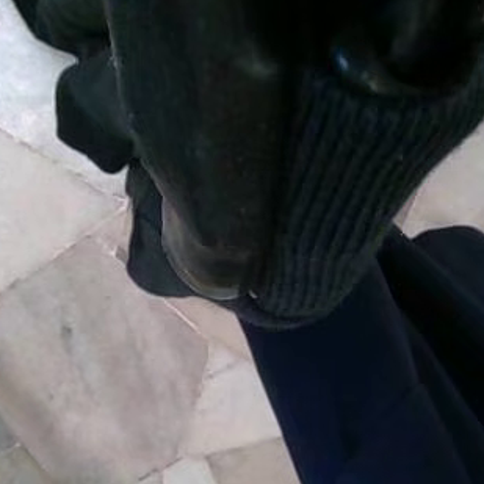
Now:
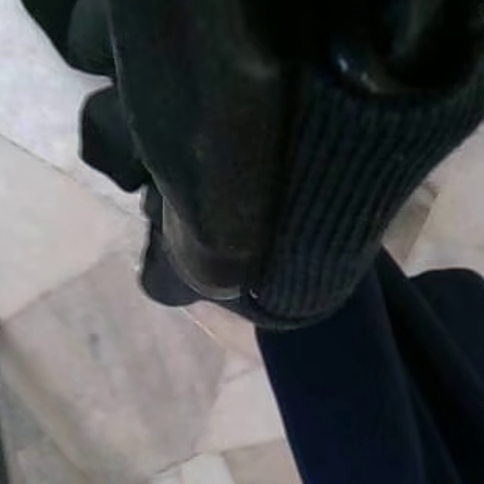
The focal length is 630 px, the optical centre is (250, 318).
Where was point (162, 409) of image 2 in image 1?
[141, 410]
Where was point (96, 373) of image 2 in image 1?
[69, 370]
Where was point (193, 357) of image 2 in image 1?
[173, 351]
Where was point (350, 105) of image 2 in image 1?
on the gripper
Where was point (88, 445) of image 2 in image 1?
[62, 452]
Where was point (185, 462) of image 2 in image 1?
[167, 468]
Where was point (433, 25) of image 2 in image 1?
on the gripper
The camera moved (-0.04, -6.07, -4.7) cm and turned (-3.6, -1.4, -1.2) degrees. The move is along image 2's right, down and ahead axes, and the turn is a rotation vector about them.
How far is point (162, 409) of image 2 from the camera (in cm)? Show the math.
Same point in image 1: (141, 410)
Lens distortion: small
Without the rotation = (141, 410) rotated by (3.6, 1.4, 1.2) degrees = (156, 367)
Disparity in y = 367 - 409 = -42 px
Pixels from centre = 367 - 318 = 49 px
Depth = (focal length * move down - pixels from centre * move ahead) / disparity = (630 * (-6.07) - 49 * (-4.7)) / (-42) = (-3824.1 - (-230.3)) / (-42) = -3593.8 / (-42) = 85.6 cm
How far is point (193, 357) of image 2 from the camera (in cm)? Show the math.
Same point in image 1: (173, 351)
Lens distortion: small
Without the rotation = (173, 351) rotated by (3.6, 1.4, 1.2) degrees = (188, 310)
Disparity in y = 310 - 357 = -47 px
Pixels from centre = 310 - 318 = -8 px
Depth = (focal length * move down - pixels from centre * move ahead) / disparity = (630 * (-6.07) - (-8) * (-4.7)) / (-47) = (-3824.1 - 37.6) / (-47) = -3861.7 / (-47) = 82.2 cm
